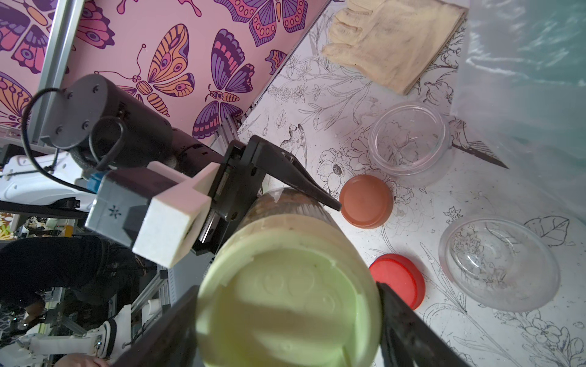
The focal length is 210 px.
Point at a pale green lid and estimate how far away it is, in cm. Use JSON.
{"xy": [285, 302], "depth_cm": 8.3}
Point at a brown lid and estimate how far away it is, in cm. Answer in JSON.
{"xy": [366, 201], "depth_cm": 33.2}
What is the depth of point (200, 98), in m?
0.611
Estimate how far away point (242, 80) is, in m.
0.628
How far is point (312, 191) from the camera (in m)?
0.174
